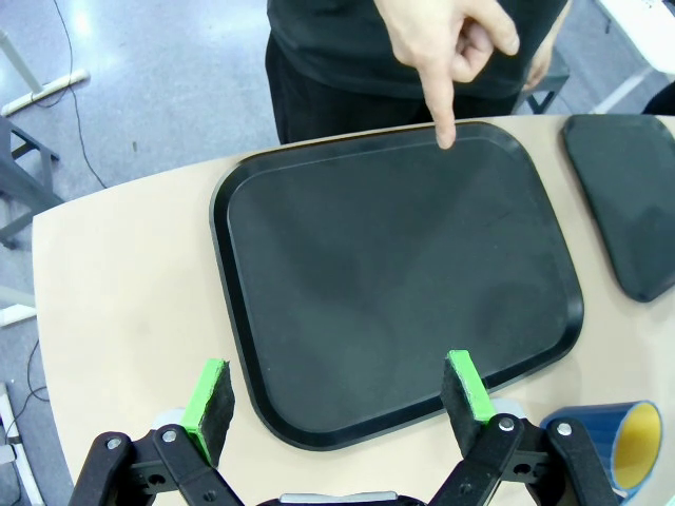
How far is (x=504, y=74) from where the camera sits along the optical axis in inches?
15.47

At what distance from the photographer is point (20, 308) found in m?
1.027

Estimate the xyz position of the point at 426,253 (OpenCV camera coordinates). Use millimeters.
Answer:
(85, -6, 351)

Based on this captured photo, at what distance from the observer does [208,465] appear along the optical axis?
8.3cm

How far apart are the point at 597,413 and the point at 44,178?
1.633 metres

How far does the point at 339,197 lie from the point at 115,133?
4.390 ft

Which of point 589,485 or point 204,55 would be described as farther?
point 204,55

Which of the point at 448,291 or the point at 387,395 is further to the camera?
the point at 448,291

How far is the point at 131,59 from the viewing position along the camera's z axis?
1360 mm

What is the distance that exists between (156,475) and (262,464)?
22.5 cm

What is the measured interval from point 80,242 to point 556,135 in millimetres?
564

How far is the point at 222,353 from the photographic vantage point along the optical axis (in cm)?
30.6

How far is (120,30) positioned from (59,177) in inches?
32.18

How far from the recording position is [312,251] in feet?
1.102

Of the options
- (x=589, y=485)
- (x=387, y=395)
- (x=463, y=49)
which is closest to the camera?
(x=589, y=485)

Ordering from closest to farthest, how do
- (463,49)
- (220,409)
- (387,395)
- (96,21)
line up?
(220,409), (463,49), (387,395), (96,21)

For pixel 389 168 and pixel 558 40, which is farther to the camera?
pixel 558 40

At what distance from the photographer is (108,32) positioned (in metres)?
1.388

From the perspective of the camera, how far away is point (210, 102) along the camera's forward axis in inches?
53.19

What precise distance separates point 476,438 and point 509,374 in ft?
0.856

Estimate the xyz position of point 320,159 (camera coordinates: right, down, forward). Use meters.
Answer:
(-0.016, -0.097, 0.360)

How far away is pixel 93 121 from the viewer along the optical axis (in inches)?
49.92

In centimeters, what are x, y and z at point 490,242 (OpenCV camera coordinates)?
(15.6, -1.7, 36.4)
